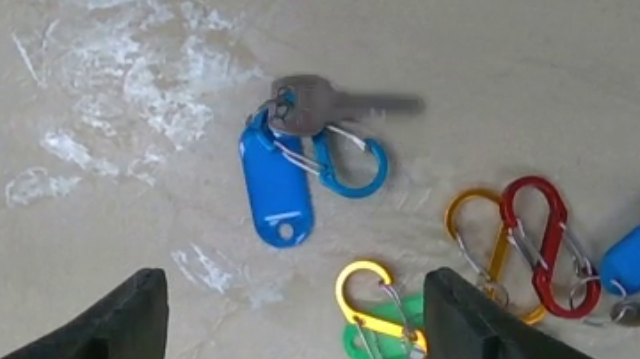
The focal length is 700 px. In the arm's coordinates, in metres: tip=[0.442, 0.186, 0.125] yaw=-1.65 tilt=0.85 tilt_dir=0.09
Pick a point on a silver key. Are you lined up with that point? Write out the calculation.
Silver key: at (324, 102)
Where the gripper would land if lowered vertically: (354, 234)
Error right in the picture ≈ -0.011 m
Error up in the picture ≈ 0.048 m
Picture right, in the arm's axes = (cos(yaw), sin(yaw)) = (cos(-1.65), sin(-1.65)) = (-0.079, -0.997)
Picture up, in the arm's axes = (-sin(yaw), cos(yaw)) = (0.997, -0.079)
Move = error right × picture right + error up × picture up = -0.011 × (-0.079, -0.997) + 0.048 × (0.997, -0.079) = (0.049, 0.007) m
New position = tip + move = (0.442, 0.186) + (0.049, 0.007) = (0.491, 0.193) m
Length of the move = √(0.049² + 0.007²) = 0.049 m
Lined up (within 0.02 m)? 0.049 ≥ 0.02, so no
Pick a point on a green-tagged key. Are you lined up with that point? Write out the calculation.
Green-tagged key: at (381, 342)
Where the gripper would land if lowered vertically: (354, 234)
Error right in the picture ≈ 0.009 m
Error up in the picture ≈ -0.039 m
Picture right, in the arm's axes = (cos(yaw), sin(yaw)) = (cos(-1.65), sin(-1.65)) = (-0.079, -0.997)
Picture up, in the arm's axes = (-sin(yaw), cos(yaw)) = (0.997, -0.079)
Move = error right × picture right + error up × picture up = 0.009 × (-0.079, -0.997) + (-0.039) × (0.997, -0.079) = (-0.040, -0.006) m
New position = tip + move = (0.442, 0.186) + (-0.040, -0.006) = (0.402, 0.180) m
Length of the move = √((-0.040)² + (-0.006)²) = 0.040 m
Lined up (within 0.02 m)? 0.040 ≥ 0.02, so no
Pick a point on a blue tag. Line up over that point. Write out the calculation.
Blue tag: at (276, 178)
Where the gripper would land if lowered vertically: (354, 234)
Error right in the picture ≈ -0.029 m
Error up in the picture ≈ 0.021 m
Picture right, in the arm's axes = (cos(yaw), sin(yaw)) = (cos(-1.65), sin(-1.65)) = (-0.079, -0.997)
Picture up, in the arm's axes = (-sin(yaw), cos(yaw)) = (0.997, -0.079)
Move = error right × picture right + error up × picture up = -0.029 × (-0.079, -0.997) + 0.021 × (0.997, -0.079) = (0.023, 0.027) m
New position = tip + move = (0.442, 0.186) + (0.023, 0.027) = (0.465, 0.213) m
Length of the move = √(0.023² + 0.027²) = 0.035 m
Lined up before moving (within 0.02 m)? 0.035 ≥ 0.02, so no
